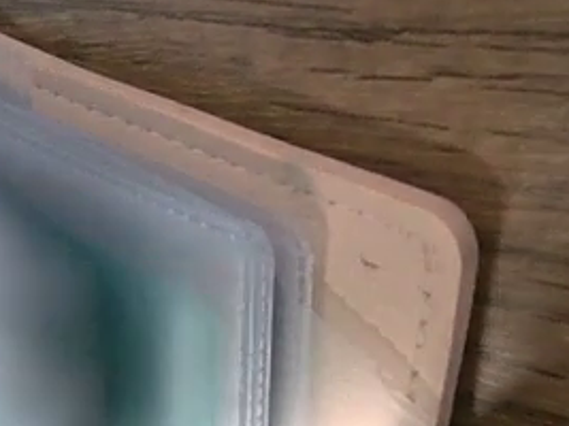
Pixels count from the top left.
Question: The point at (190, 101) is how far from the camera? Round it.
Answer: 9 cm.

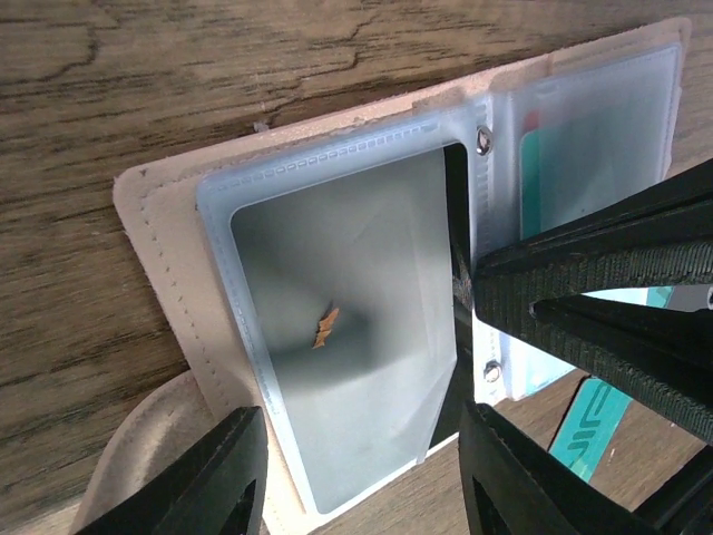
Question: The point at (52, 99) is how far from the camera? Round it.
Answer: 6 cm.

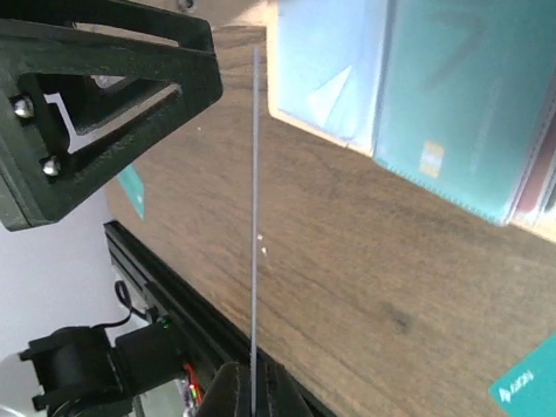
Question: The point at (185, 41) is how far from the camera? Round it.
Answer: 19 cm.

